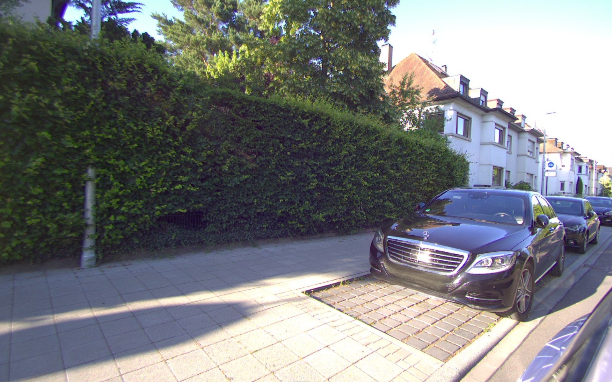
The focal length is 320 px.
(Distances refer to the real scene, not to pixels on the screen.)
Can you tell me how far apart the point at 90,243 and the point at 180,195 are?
1.41 metres

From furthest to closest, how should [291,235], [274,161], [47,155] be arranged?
[291,235]
[274,161]
[47,155]

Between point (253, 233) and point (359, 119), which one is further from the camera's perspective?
point (359, 119)

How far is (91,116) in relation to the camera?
4.45 meters

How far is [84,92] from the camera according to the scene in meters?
4.31

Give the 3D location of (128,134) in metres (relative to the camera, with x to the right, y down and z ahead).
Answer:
(-2.53, -0.75, 4.61)

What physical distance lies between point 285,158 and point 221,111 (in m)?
1.61

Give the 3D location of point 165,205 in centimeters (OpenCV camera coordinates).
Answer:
(-222, 29, 514)

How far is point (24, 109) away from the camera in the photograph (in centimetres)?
381

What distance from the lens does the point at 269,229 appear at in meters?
6.73

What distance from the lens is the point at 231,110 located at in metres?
6.60

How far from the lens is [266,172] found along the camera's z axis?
251 inches

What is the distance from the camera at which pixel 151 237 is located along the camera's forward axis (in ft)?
17.1

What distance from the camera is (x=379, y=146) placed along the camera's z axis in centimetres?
866

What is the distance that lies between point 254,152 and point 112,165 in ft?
7.96

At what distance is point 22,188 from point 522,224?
659 cm

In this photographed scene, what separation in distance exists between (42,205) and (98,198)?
63cm

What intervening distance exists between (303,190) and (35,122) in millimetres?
4643

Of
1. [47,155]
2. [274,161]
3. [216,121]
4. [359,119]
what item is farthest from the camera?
[359,119]

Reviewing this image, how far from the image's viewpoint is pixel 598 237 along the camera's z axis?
979 centimetres

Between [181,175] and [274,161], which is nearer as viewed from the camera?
[181,175]

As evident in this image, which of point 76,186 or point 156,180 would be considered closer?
point 76,186

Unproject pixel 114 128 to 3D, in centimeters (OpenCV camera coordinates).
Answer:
(-269, -82, 456)
